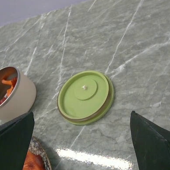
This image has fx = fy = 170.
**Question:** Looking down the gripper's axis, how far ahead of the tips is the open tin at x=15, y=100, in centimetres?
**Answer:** 12.8

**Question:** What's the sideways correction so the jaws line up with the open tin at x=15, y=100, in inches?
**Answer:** left by 5.4

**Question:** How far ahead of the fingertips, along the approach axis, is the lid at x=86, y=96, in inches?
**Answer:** 4.8

